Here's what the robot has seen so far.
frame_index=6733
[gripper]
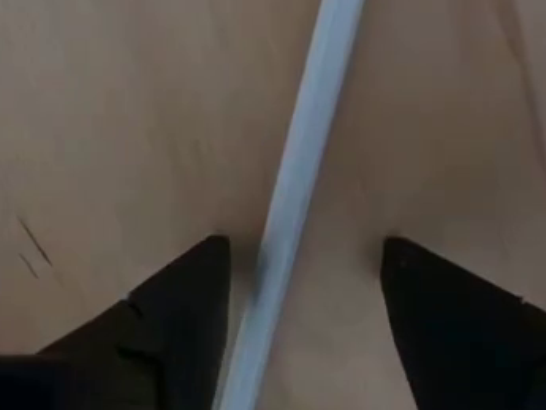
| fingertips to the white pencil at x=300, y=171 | 0.9 inches |
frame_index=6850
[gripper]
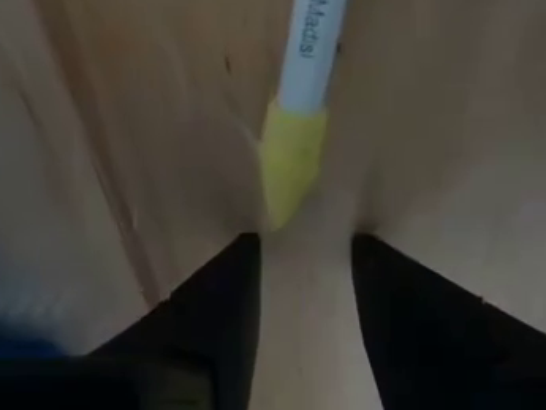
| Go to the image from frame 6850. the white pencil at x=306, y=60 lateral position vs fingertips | left 0.2 inches |
